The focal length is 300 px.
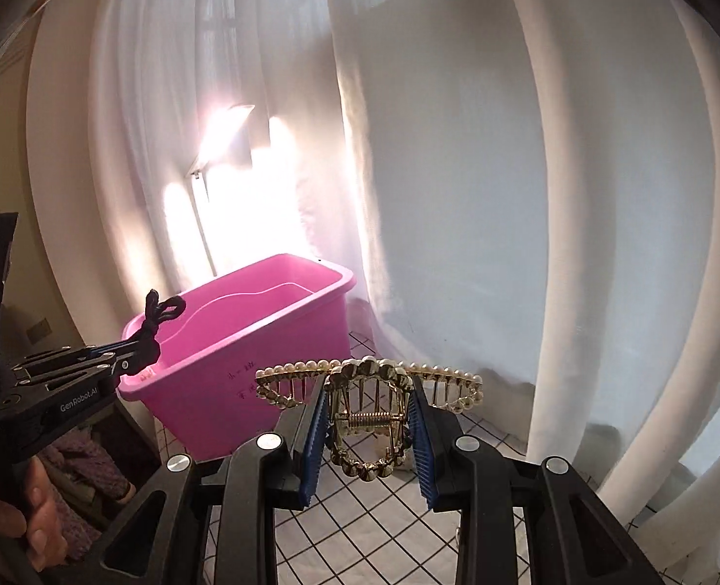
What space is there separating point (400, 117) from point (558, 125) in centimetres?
15.2

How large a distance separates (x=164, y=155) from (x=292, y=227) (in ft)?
1.243

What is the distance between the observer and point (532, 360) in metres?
0.303

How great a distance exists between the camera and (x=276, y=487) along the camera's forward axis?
62mm

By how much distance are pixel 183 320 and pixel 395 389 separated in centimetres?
49.1

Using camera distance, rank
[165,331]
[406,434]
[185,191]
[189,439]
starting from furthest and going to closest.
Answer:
[185,191] → [165,331] → [189,439] → [406,434]

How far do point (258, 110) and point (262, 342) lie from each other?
454 millimetres

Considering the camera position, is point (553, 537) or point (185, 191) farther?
point (185, 191)

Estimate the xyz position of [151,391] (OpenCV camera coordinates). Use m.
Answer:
(-0.227, 0.101, 0.253)

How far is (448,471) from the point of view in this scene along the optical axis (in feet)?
0.221

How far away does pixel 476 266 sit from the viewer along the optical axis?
310 mm

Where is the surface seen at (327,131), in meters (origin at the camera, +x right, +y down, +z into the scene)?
(-0.052, -0.256, 0.423)

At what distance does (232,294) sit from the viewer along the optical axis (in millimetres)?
531

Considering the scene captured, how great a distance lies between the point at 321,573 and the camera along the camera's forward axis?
20.8cm

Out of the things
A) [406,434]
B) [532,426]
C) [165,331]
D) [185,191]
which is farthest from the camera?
[185,191]

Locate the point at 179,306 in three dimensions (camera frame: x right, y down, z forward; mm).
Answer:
(-129, 8, 185)

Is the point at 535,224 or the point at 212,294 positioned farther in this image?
the point at 212,294

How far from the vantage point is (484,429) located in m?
0.358

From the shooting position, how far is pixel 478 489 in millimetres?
56

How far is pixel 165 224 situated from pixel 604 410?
2.725 ft

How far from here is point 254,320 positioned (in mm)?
565

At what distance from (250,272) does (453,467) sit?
53.7 centimetres

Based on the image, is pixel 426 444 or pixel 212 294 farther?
pixel 212 294
